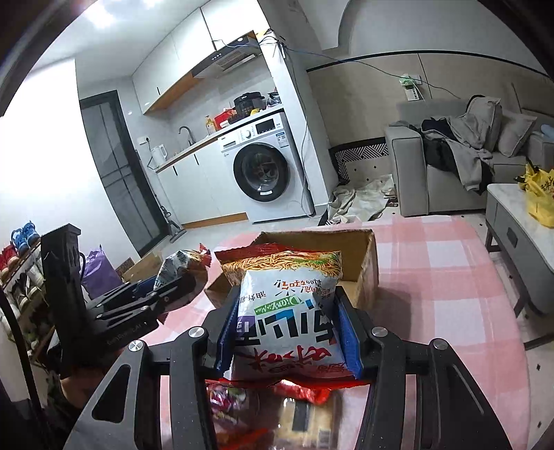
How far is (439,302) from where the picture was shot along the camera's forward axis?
26.2 centimetres

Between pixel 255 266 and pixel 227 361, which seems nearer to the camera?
pixel 227 361

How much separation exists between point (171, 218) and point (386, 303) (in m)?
3.170

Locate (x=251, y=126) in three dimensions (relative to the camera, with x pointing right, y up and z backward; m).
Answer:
(-0.235, 0.889, -1.778)

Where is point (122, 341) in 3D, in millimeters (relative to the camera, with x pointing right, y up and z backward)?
(-105, -74, -98)

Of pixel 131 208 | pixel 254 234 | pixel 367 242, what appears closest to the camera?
pixel 367 242

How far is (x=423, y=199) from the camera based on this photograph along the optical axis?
49.64 inches

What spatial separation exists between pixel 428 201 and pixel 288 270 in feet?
5.190

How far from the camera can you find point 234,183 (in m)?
2.266

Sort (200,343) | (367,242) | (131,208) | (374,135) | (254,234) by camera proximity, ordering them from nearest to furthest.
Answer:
(200,343) → (367,242) → (254,234) → (374,135) → (131,208)

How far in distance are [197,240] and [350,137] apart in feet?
7.000

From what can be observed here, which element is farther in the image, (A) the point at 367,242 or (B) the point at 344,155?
(B) the point at 344,155

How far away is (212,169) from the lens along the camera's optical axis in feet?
7.505

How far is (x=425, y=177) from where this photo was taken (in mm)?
1179

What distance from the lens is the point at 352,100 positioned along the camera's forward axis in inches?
72.17

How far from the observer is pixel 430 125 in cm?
127.5

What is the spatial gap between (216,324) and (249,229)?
2187mm

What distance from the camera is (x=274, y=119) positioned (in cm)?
167.2

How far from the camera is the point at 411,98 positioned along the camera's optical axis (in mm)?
1520

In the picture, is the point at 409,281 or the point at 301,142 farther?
the point at 301,142

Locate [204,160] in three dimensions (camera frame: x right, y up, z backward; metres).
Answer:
(-0.827, 0.739, -2.269)

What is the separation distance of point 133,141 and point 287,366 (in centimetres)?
335.4

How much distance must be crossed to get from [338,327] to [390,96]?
91.67 inches
